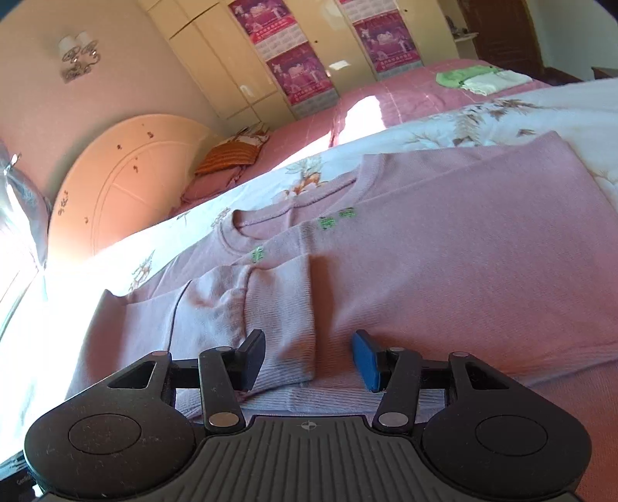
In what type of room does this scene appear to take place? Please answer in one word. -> Bedroom
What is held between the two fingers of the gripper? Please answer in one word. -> Nothing
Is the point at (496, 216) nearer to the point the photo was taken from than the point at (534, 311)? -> No.
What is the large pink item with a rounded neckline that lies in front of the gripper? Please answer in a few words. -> A pink shirt
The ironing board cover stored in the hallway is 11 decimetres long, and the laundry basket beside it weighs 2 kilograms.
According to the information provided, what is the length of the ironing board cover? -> The ironing board cover is 11 decimetres long.
